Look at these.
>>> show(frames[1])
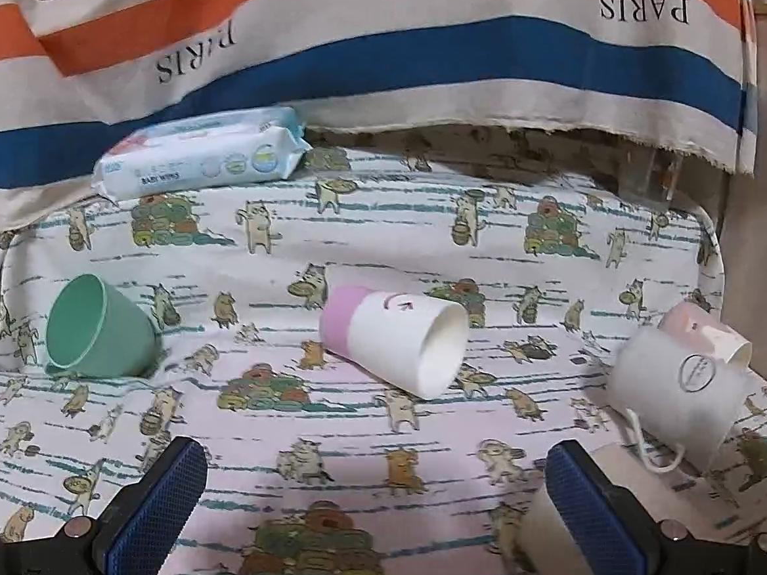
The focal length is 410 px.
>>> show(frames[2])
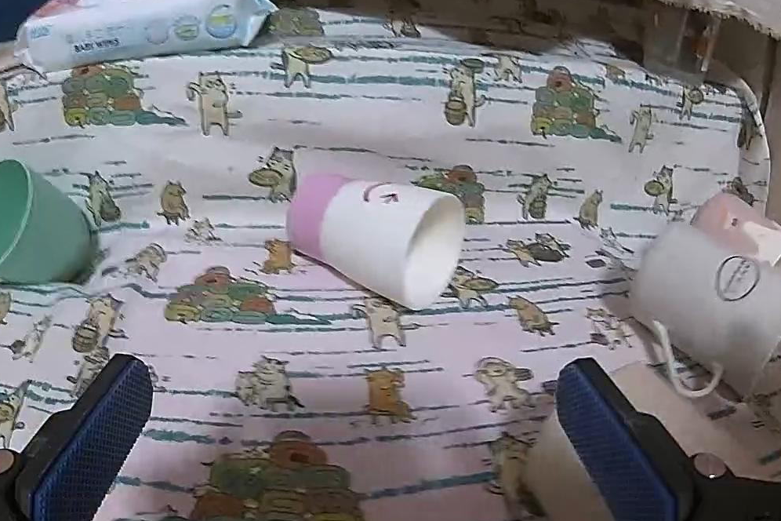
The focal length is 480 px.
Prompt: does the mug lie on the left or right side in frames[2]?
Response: Right.

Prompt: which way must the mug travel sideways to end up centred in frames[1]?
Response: Left.

